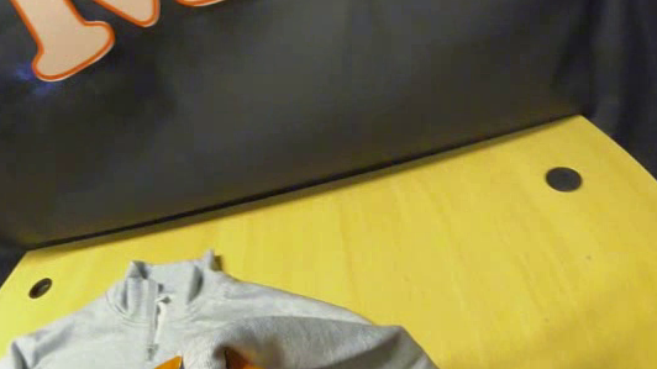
Taking the yellow table located at (x=515, y=319) as the reference, the surface at (x=390, y=132) is farther away by 0.21 m.
As far as I can tell, the collar located at (x=159, y=288) is 0.48 m from the camera.
When the surface at (x=115, y=136) and the surface at (x=150, y=26) are compared by distance to the camera, the closer is the surface at (x=150, y=26).
